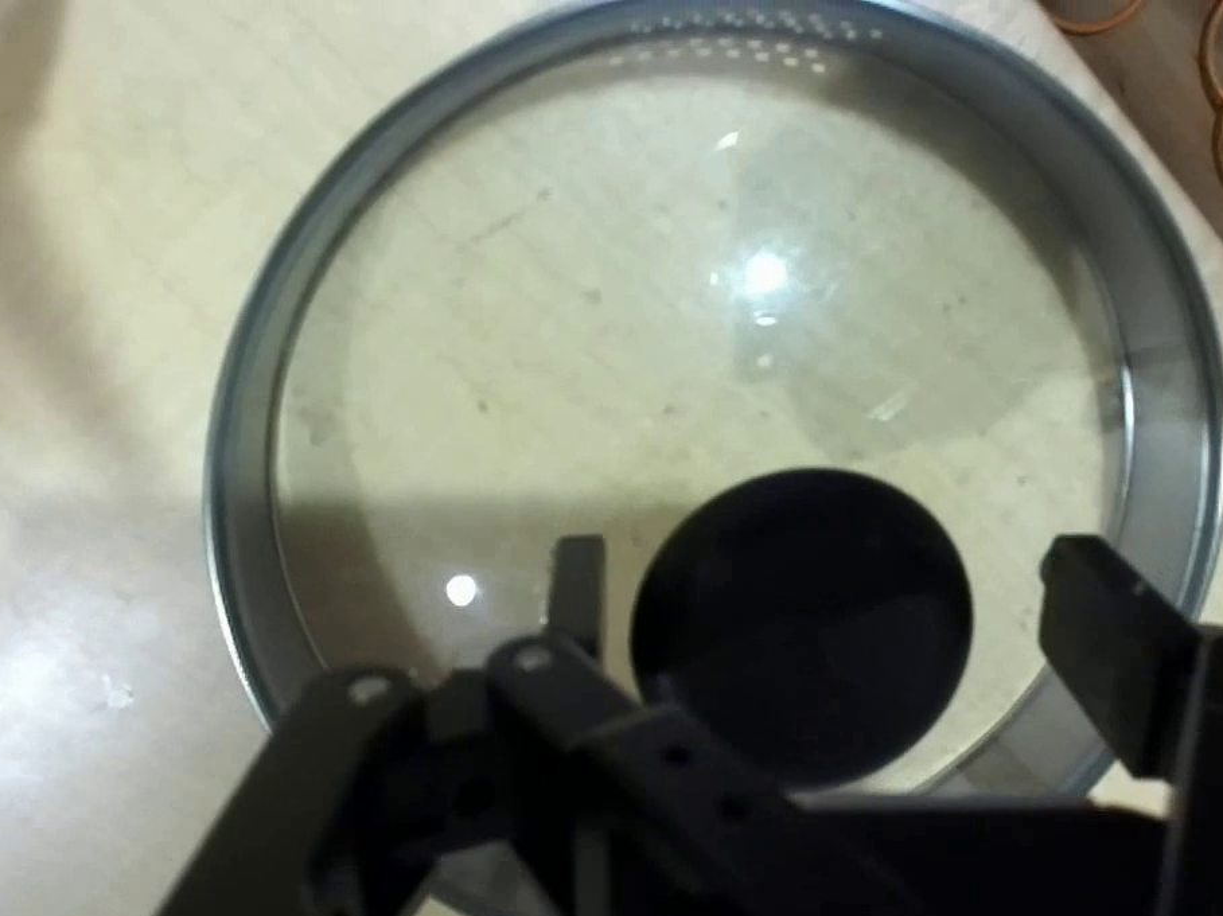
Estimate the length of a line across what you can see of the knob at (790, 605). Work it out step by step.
Physical size ≈ 5.2 cm
Endpoints: (674, 534), (947, 703)
Size in the image = √((947 - 674)² + (703 - 534)²) = 321 px
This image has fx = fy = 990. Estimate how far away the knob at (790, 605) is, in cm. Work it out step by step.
Distance from the camera = focal length × physical size / size in the image = 990 × 5.2 / 321 = 16.0 cm
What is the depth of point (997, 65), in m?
0.203
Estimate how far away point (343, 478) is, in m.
0.226
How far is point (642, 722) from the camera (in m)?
0.099
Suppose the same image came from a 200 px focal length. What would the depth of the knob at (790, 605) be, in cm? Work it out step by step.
Distance from the camera = focal length × physical size / size in the image = 200 × 5.2 / 321 = 3.2 cm
